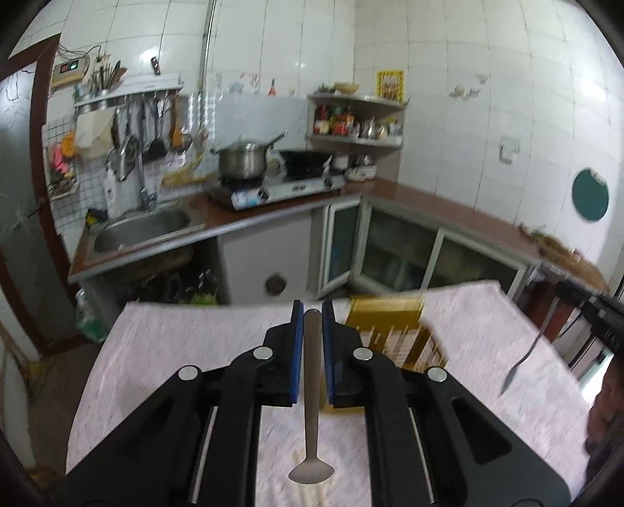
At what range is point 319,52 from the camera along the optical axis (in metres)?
1.43

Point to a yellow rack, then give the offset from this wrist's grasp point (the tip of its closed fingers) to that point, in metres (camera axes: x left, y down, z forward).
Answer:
(394,332), offset (-0.120, 0.086, 0.192)

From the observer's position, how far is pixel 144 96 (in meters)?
0.78

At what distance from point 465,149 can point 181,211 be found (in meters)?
1.80

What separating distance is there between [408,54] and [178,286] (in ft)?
7.75

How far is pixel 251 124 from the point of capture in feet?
4.47

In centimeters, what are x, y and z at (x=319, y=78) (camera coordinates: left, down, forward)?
(-6.0, -134.2, 155.4)

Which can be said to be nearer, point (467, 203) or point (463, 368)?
point (463, 368)

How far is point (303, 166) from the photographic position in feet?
4.32

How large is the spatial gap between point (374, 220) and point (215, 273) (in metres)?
0.99

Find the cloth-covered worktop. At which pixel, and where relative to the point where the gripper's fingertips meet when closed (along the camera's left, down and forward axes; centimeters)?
[194,343], offset (22.2, 14.5, 26.4)

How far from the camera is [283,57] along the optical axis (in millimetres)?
1270

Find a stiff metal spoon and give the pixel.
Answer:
(312,390)

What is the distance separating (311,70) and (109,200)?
162.5 cm

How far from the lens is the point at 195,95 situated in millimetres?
1021

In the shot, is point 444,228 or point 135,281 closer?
point 135,281

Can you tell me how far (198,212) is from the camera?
3.279ft

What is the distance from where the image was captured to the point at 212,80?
1.05 metres

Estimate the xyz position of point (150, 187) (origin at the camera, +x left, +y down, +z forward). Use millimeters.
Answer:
(828, -319, 1003)

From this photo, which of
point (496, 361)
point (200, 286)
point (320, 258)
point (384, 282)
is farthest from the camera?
point (384, 282)
